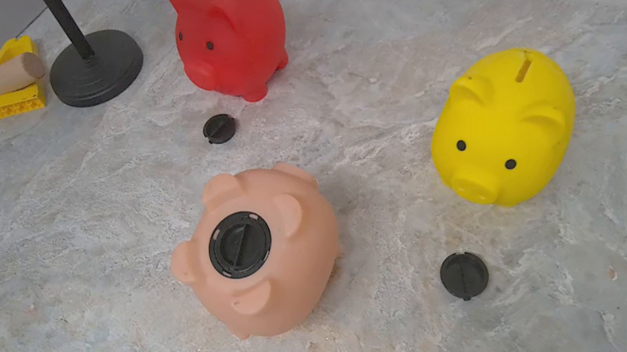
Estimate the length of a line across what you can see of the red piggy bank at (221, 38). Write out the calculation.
Real size ~ 11.1 cm
Opposite edges: (177, 48), (285, 26)
Size in the image = sqrt((285 - 177)**2 + (48 - 26)**2) = 110 px
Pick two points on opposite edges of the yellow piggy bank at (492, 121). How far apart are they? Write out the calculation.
Real size ~ 9.2 cm
Opposite edges: (446, 103), (566, 150)
Size in the image = sqrt((566 - 446)**2 + (150 - 103)**2) = 129 px
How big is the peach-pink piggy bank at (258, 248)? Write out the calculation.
Real size ~ 11.5 cm
Opposite edges: (223, 322), (298, 168)
Size in the image = sqrt((298 - 223)**2 + (322 - 168)**2) = 171 px
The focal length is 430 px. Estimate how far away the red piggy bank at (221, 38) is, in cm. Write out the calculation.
Depth = focal length * real size / size in the image = 430 * 11.1 / 110 = 43.4 cm
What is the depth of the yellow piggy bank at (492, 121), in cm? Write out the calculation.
Depth = focal length * real size / size in the image = 430 * 9.2 / 129 = 30.7 cm
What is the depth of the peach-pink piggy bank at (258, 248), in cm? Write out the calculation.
Depth = focal length * real size / size in the image = 430 * 11.5 / 171 = 28.9 cm
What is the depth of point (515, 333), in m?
0.33
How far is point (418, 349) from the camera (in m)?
0.33
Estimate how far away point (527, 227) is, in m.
0.37
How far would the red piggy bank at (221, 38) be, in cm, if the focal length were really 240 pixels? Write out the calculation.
Depth = focal length * real size / size in the image = 240 * 11.1 / 110 = 24.2 cm
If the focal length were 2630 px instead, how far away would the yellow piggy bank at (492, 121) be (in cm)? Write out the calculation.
Depth = focal length * real size / size in the image = 2630 * 9.2 / 129 = 187.6 cm
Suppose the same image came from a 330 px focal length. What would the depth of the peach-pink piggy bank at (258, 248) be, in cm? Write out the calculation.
Depth = focal length * real size / size in the image = 330 * 11.5 / 171 = 22.2 cm
